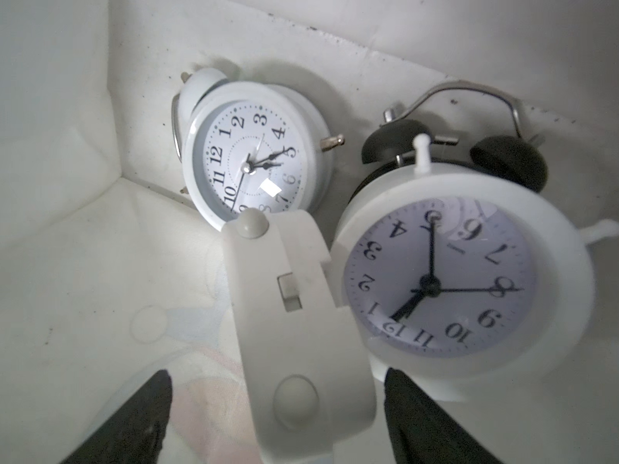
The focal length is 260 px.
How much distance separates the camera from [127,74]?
0.506 feet

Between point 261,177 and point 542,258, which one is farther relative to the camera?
point 261,177

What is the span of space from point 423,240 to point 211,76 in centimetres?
13.4

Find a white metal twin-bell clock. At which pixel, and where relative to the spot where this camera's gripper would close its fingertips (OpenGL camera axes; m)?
[253,152], offset (-0.022, 0.090, -0.042)

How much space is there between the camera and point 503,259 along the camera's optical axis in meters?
0.109

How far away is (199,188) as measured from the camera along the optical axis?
0.470 ft

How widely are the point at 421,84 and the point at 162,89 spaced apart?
14.9 centimetres

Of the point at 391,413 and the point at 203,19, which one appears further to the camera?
the point at 203,19

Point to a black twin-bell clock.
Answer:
[512,161]

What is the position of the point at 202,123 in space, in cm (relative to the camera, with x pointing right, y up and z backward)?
(-5.5, 5.2, -13.0)

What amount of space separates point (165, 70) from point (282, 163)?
0.311 feet

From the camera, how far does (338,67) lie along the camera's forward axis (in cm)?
13.2

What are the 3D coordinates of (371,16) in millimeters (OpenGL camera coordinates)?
(26, 85, -113)

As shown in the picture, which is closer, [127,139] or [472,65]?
[472,65]

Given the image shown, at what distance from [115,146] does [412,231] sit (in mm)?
205

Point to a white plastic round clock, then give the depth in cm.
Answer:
(463,282), 11.4 cm

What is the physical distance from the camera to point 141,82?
156 mm

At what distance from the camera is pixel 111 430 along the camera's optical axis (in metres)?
0.061

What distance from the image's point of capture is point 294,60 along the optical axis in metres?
0.137

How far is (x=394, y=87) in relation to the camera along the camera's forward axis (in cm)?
12.8
